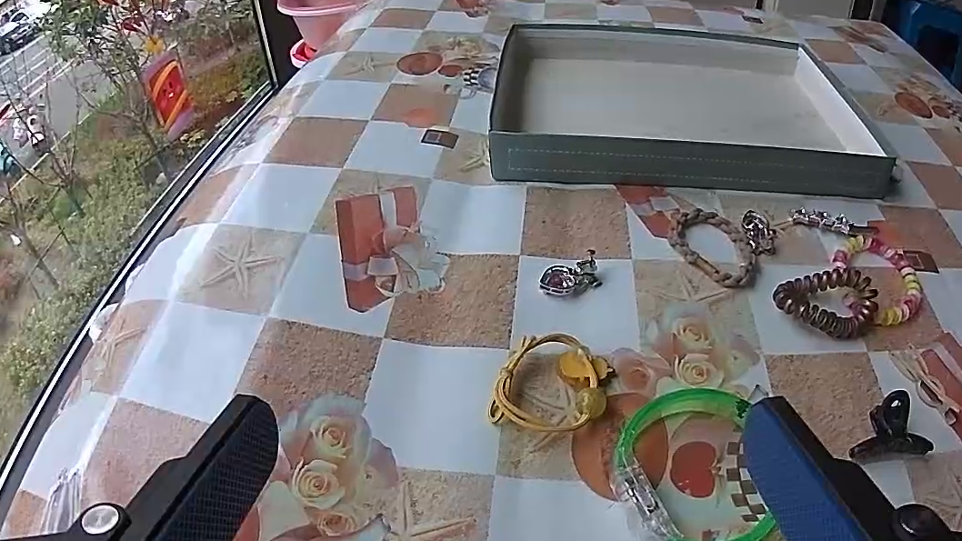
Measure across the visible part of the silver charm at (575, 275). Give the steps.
Physical size ~ 3.5 cm
Opposite edges: (539, 289), (597, 267)
Size in the image = sqrt((597 - 539)**2 + (289 - 267)**2) = 62 px
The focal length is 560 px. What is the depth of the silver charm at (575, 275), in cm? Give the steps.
Depth = focal length * physical size / size in the image = 560 * 3.5 / 62 = 31.6 cm
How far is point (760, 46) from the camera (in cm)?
49.2
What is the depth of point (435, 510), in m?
0.21
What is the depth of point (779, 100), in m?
0.46
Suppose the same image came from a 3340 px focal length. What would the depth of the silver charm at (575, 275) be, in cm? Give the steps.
Depth = focal length * physical size / size in the image = 3340 * 3.5 / 62 = 188.5 cm
